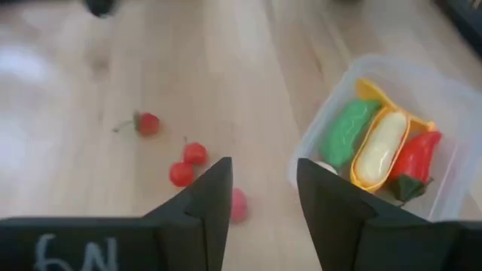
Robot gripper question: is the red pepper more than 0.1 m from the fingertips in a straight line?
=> Yes
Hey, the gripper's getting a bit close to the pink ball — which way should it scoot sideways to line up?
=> Left
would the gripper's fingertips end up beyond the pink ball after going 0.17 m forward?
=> Yes
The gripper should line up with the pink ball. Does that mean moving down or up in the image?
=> Down
